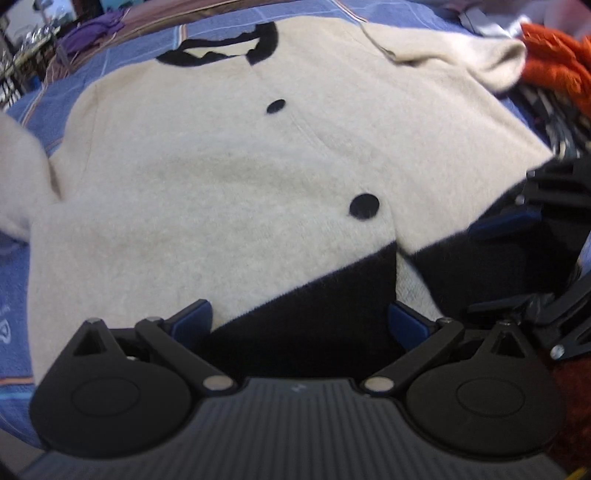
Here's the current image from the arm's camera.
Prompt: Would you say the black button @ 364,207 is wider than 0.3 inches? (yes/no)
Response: yes

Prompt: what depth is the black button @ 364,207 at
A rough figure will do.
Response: roughly 16 centimetres

